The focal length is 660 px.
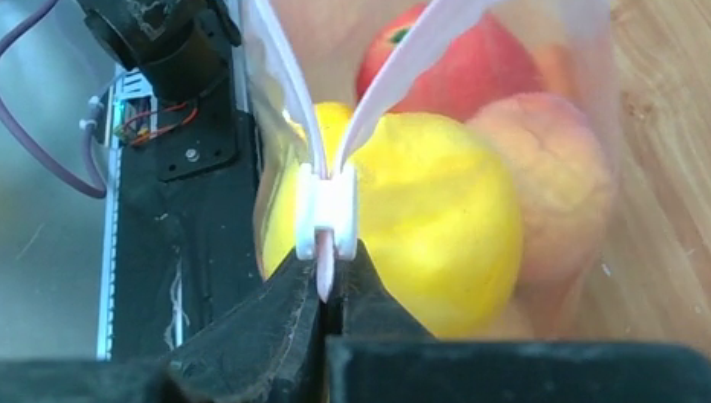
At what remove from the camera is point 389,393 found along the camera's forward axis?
0.112 ft

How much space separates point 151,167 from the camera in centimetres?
54.3

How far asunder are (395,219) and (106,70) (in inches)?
21.56

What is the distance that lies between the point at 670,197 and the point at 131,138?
0.427 m

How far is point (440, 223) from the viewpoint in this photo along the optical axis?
6.43 inches

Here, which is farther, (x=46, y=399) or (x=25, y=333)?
(x=25, y=333)

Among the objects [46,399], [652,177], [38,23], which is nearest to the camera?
[46,399]

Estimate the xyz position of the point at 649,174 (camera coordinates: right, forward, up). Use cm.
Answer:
(19.2, 42.5, 1.8)

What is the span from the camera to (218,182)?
1.697 ft

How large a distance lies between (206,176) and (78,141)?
152 millimetres

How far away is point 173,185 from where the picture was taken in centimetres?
52.8

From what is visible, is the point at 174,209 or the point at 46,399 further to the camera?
the point at 174,209

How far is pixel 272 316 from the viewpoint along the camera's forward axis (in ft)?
0.312

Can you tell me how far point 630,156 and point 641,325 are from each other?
117 millimetres

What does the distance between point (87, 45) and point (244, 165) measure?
10.48 inches

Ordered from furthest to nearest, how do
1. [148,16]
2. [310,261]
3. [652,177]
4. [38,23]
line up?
[38,23] → [148,16] → [652,177] → [310,261]

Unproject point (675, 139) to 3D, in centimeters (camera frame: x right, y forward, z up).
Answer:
(21.3, 43.2, 4.1)

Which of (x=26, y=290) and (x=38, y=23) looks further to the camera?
(x=38, y=23)

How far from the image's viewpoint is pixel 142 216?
0.522 m

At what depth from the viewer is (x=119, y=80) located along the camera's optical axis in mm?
613

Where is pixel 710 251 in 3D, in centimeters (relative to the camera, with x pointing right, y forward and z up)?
(21.2, 39.0, -2.9)

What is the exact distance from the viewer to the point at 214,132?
53.7 cm

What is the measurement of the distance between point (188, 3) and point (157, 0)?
0.023 metres
